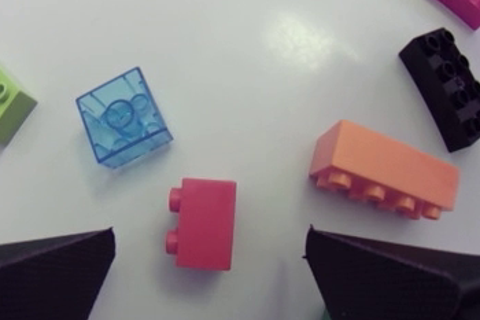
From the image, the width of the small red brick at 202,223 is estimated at 19mm.
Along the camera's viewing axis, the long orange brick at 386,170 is 104mm out.
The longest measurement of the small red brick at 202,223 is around 31mm.
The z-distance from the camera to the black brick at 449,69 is 123mm.
